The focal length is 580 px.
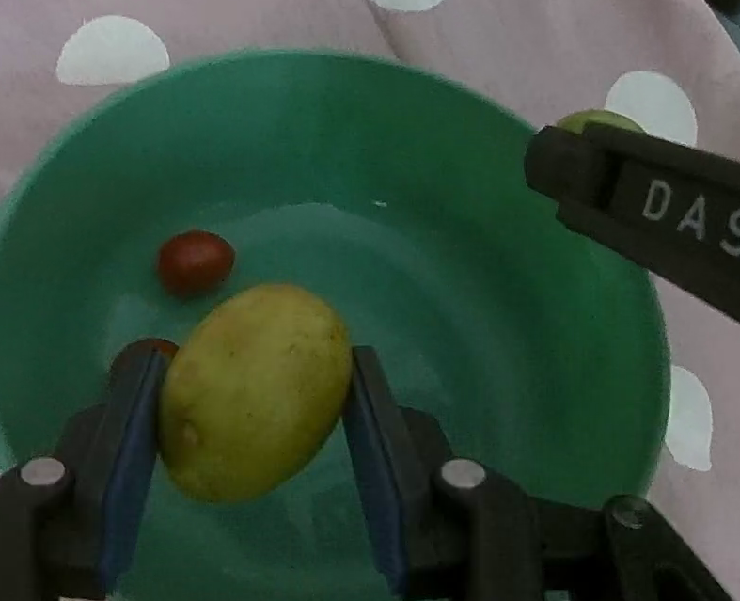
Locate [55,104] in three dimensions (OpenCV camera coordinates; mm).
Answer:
(-161, -99, 254)

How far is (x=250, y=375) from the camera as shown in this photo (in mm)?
97

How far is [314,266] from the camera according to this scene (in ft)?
0.79

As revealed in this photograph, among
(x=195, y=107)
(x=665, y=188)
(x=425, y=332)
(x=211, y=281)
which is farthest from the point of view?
(x=425, y=332)

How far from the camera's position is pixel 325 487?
19.7 cm

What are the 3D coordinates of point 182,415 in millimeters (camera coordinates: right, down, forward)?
(-32, 21, 96)

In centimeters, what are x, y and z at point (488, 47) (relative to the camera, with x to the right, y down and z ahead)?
(7.8, -15.0, 32.5)

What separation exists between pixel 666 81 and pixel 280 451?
0.35 metres

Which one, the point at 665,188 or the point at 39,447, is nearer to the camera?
the point at 665,188

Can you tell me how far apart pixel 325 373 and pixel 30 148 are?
211mm

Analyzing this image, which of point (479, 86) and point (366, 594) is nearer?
point (366, 594)

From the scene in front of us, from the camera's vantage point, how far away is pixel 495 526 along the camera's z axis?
0.07m

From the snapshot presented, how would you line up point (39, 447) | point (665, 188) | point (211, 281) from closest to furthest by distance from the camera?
point (665, 188) → point (39, 447) → point (211, 281)

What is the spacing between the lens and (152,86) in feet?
0.57

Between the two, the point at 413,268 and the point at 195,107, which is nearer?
the point at 195,107

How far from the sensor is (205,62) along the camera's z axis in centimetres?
18.3

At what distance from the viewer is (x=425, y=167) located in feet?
0.77

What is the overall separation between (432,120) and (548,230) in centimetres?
6.2

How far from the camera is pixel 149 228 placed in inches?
8.28

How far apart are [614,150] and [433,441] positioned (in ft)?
0.18

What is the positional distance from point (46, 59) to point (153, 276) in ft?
0.56

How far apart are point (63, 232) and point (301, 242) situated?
0.10 meters

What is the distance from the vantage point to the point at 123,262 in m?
0.20
